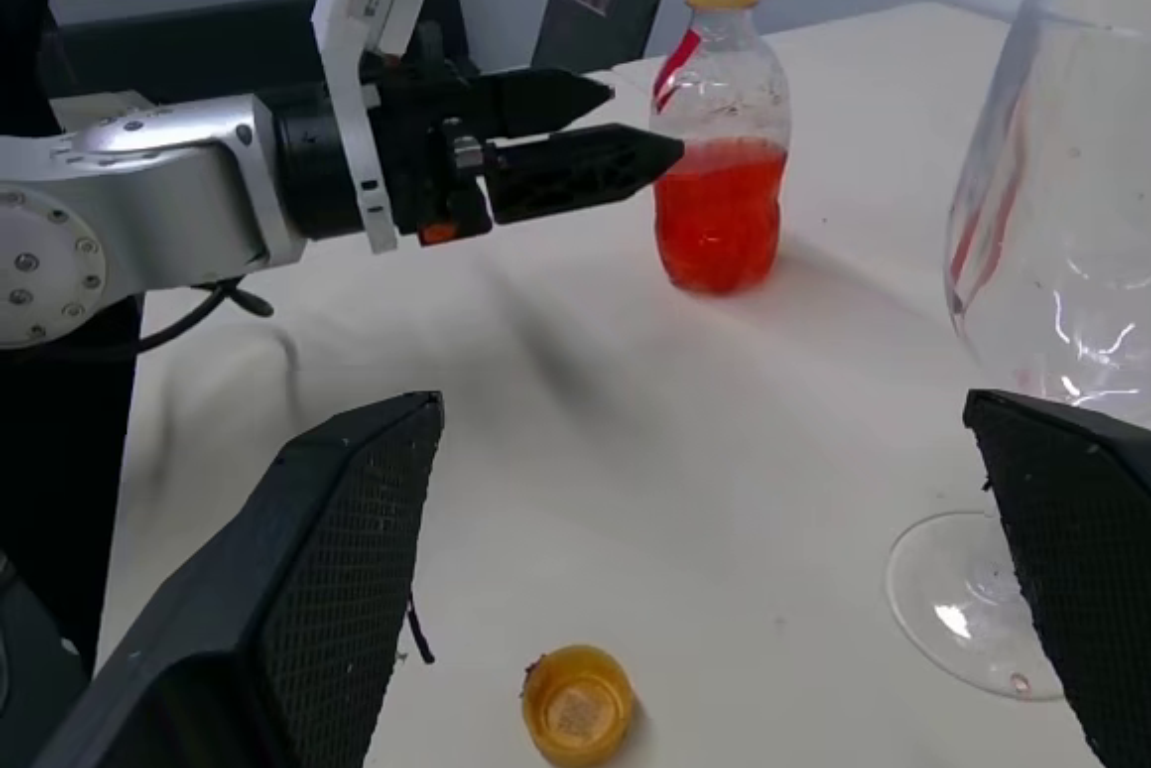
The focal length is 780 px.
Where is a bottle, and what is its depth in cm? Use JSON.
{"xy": [721, 90], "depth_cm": 33.5}
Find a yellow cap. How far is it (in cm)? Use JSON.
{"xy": [576, 697], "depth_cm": 21.9}
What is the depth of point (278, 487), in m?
0.070
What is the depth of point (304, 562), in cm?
6.3
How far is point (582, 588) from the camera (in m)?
0.256
